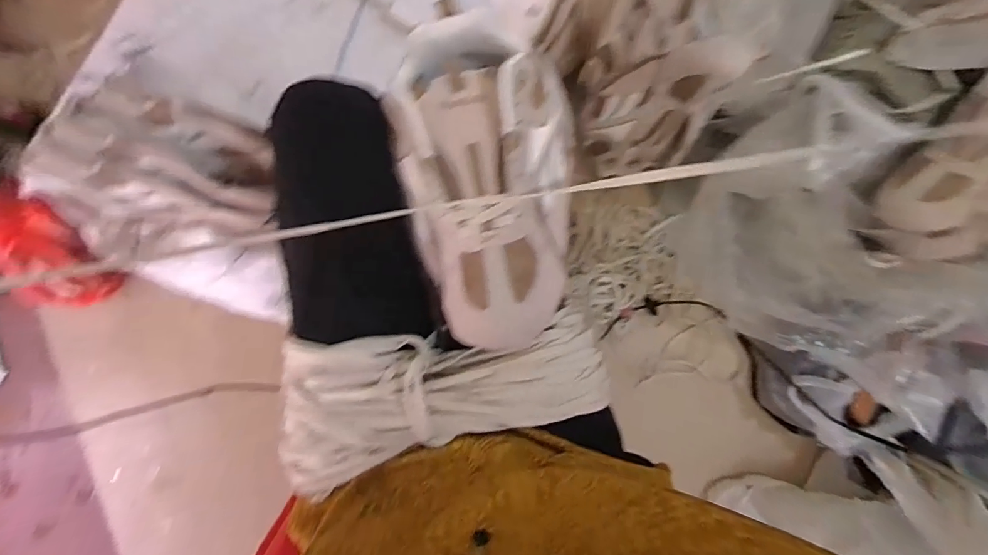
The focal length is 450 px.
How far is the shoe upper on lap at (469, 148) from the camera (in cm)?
36.1
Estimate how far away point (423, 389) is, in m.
0.364
